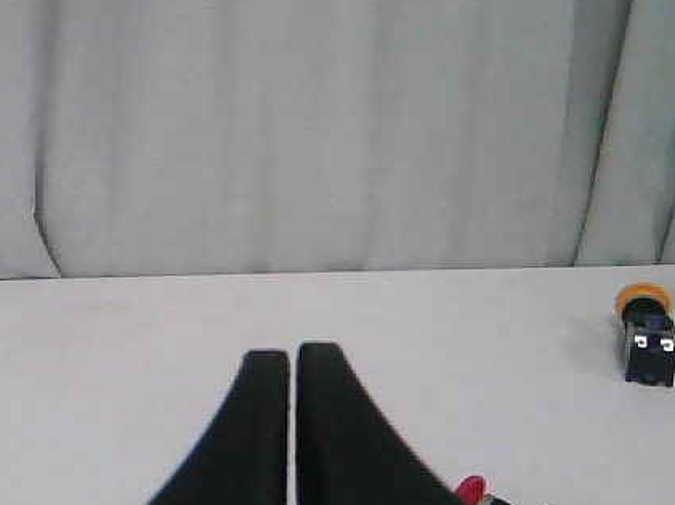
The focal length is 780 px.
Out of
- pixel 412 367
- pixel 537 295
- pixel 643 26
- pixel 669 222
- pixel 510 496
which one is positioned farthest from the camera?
pixel 669 222

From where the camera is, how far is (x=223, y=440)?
87 millimetres

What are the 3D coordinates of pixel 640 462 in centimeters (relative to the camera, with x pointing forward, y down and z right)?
(47.3, 12.0, 17.4)

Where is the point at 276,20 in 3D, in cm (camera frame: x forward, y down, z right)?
(58.4, -17.6, -4.6)

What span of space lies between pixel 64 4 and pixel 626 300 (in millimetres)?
466

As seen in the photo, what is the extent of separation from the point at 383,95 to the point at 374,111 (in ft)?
0.049

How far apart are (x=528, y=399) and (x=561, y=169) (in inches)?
9.14

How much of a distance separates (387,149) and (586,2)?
19.1cm

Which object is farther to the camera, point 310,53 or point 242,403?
point 310,53

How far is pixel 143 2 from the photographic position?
1.868ft

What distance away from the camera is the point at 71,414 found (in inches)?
19.65

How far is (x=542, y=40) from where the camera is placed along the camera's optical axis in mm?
614

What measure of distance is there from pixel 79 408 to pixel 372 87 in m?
0.320

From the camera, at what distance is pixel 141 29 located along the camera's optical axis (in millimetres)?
578

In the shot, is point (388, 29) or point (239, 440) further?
point (388, 29)

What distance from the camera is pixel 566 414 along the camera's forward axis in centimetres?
51.4

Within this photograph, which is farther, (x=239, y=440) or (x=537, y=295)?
(x=537, y=295)

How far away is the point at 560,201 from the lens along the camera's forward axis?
69.1 cm

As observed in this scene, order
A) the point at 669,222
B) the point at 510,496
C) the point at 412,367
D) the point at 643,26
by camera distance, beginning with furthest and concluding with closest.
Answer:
the point at 669,222
the point at 643,26
the point at 412,367
the point at 510,496

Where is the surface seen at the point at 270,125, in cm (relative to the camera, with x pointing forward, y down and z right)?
(62.3, -10.1, -5.4)

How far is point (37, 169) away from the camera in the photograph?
2.029 feet

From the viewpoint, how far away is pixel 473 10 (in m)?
0.598

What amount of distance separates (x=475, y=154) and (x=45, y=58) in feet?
1.143
